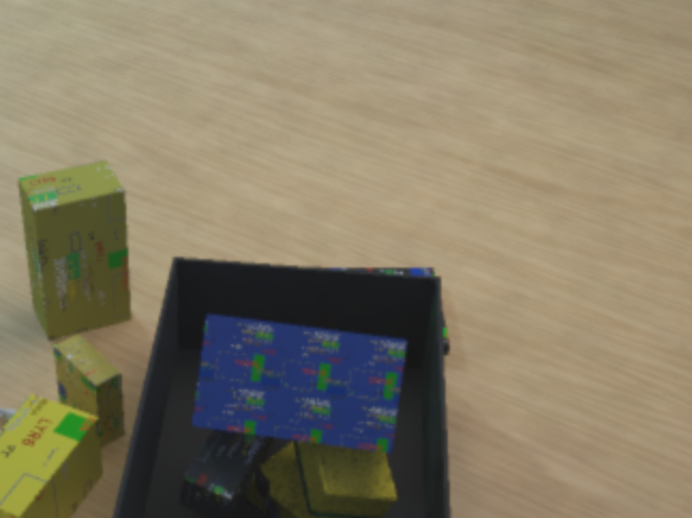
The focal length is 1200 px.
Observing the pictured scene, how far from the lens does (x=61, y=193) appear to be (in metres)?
1.16

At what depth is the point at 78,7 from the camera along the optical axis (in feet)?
6.06

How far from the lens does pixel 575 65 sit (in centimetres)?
179.1

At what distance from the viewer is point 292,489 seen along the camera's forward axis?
104.6 cm

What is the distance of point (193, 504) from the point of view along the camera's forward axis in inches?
39.08

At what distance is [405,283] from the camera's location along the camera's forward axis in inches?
46.30

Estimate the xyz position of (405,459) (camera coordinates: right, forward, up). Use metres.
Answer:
(0.056, 1.139, -0.190)

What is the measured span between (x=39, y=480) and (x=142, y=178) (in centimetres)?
58.3

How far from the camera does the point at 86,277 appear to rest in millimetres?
1209

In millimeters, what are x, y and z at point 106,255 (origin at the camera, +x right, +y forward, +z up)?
(-244, 1205, 4)

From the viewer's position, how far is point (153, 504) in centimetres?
106.6
